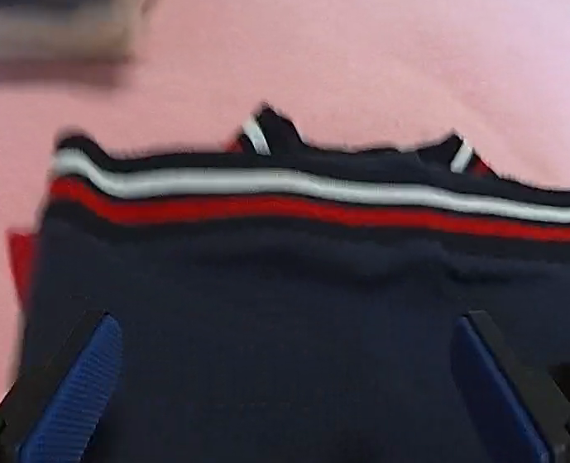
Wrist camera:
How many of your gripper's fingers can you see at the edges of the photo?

Two gripper fingers are visible, one on each side.

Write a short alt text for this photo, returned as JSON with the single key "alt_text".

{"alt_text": "A dark navy garment with white and red striped trim lying on a pink surface, seen between two gripper fingers."}

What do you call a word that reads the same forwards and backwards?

A palindrome

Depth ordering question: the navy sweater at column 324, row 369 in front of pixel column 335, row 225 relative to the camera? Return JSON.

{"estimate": true}

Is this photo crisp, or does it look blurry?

It looks rather blurry, with soft edges and little fine detail.

